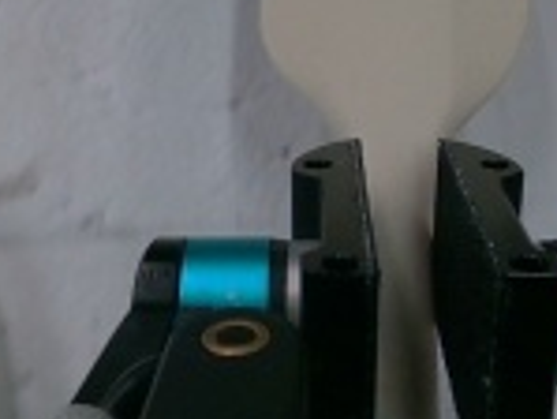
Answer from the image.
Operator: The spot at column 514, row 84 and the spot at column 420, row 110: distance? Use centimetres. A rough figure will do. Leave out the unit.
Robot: 5
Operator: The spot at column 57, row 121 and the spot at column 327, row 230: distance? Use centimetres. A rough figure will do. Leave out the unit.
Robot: 8
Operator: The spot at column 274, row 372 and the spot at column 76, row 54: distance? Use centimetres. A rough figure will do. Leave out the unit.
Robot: 11
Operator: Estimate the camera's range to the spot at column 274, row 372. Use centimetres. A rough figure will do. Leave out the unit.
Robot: 6
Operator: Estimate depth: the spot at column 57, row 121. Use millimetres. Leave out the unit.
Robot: 149
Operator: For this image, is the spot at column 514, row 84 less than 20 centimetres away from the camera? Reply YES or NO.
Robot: YES
